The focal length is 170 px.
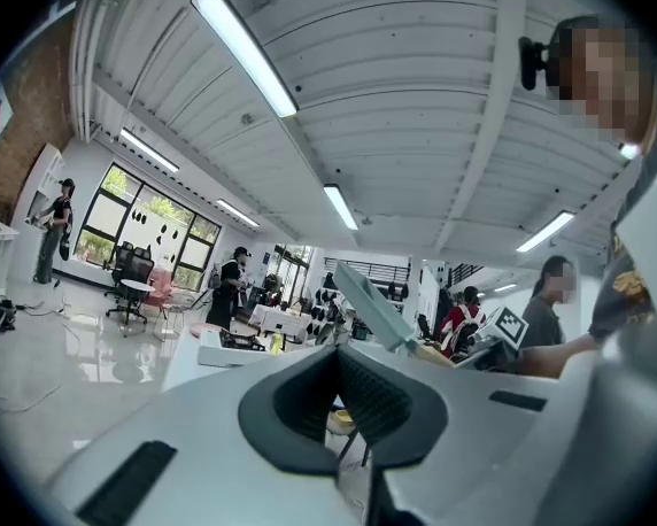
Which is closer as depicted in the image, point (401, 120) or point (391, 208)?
point (401, 120)

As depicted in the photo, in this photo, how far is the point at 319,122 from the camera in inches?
65.10

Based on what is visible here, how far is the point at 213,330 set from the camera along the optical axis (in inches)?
33.35

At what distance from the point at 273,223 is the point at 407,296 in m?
3.757

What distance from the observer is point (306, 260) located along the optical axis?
19.592ft

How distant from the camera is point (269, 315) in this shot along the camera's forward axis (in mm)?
3002

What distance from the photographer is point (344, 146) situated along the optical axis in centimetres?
193.1

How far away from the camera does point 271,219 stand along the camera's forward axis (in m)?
4.399

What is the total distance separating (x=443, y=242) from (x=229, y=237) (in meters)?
6.083

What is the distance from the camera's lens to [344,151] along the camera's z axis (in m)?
1.996

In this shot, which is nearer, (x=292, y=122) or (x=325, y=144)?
(x=292, y=122)

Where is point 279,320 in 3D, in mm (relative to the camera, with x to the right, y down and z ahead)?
(-928, 1093, 3132)

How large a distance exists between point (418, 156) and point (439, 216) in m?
1.400

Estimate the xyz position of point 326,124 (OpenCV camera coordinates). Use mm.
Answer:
(-35, -1572, 1669)

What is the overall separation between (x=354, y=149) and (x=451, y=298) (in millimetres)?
7778

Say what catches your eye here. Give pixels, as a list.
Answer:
- pan [371, 304]

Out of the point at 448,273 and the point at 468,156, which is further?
the point at 448,273

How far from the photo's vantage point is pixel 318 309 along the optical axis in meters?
4.009
